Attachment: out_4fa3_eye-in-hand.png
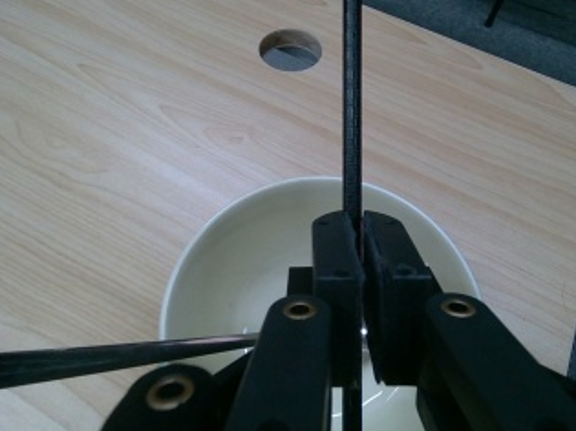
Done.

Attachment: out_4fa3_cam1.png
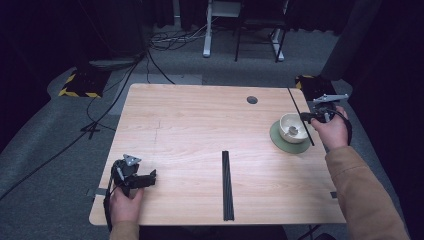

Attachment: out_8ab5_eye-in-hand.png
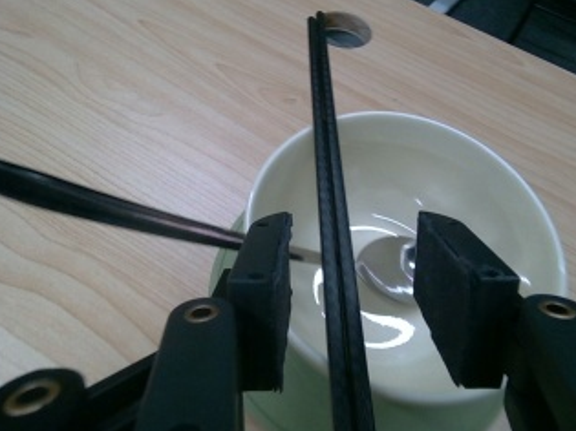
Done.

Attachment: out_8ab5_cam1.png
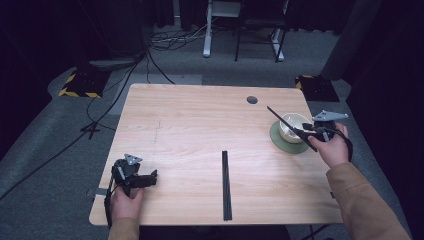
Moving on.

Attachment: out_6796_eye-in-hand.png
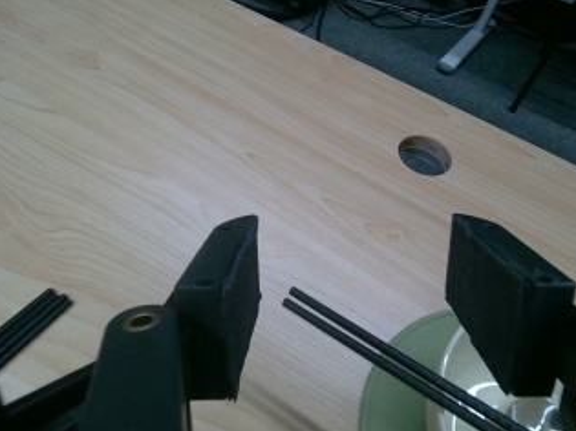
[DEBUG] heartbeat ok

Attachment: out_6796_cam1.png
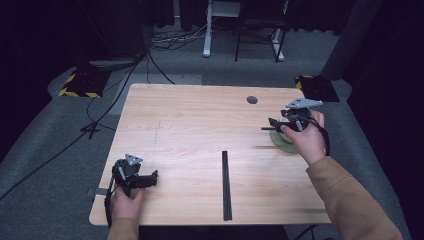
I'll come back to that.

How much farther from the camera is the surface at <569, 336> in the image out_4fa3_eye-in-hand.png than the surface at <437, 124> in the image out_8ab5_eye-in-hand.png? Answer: 34 mm
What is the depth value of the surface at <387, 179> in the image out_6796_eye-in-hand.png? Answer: Approx. 331 mm
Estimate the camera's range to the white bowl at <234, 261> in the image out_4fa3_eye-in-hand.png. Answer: Approx. 180 mm
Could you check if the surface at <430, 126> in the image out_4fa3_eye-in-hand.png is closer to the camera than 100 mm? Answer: No
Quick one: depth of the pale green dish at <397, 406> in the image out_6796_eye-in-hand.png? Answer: Approx. 227 mm
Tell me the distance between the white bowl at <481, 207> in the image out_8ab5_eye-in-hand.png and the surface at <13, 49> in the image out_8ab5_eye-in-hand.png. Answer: Approx. 313 mm
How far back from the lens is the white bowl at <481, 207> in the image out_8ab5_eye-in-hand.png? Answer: Approx. 176 mm
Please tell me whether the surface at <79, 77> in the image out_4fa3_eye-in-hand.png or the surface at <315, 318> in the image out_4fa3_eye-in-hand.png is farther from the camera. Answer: The surface at <79, 77> in the image out_4fa3_eye-in-hand.png
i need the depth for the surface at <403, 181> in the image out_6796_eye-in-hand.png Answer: Approx. 331 mm
